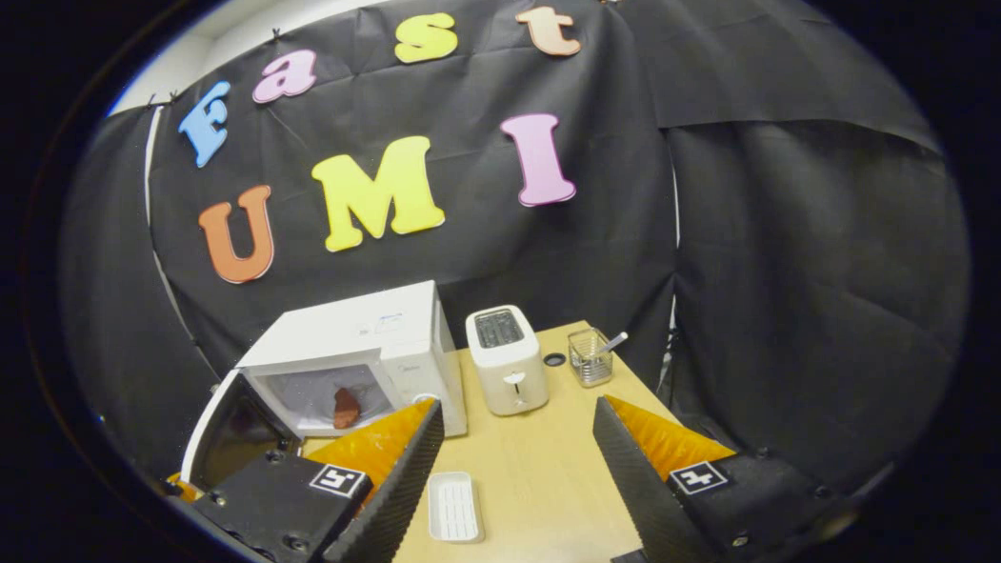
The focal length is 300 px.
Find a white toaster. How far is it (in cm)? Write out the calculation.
Pixel: (505, 348)
Endpoints: (476, 368), (539, 350)
Apparent span = √((539 − 476)² + (368 − 350)²) = 66 px
Real span ≈ 11.5 cm
Distance from the camera = focal length × real span / apparent span = 300 × 11.5 / 66 = 52.3 cm
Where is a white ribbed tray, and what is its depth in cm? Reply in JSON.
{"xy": [458, 510], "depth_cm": 33.9}
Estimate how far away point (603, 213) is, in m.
0.891
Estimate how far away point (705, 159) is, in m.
0.706
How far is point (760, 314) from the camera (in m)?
0.661
